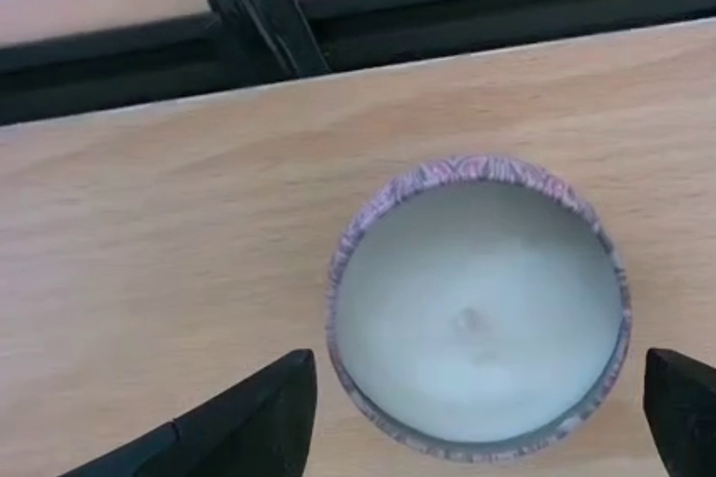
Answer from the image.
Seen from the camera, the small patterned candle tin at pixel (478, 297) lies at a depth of 11.3 cm.
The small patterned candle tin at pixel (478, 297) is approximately 6.1 cm in width.
